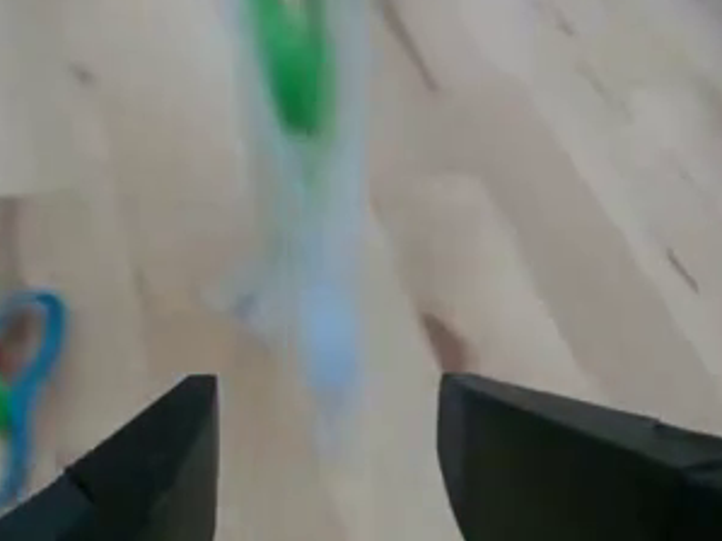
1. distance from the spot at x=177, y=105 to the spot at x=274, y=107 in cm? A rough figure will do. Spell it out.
Four centimetres
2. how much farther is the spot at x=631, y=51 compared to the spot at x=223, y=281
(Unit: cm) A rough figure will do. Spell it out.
Twelve centimetres
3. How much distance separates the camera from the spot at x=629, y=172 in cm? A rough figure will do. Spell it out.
Thirty-two centimetres
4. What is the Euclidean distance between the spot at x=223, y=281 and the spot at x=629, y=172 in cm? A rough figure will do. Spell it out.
Seventeen centimetres
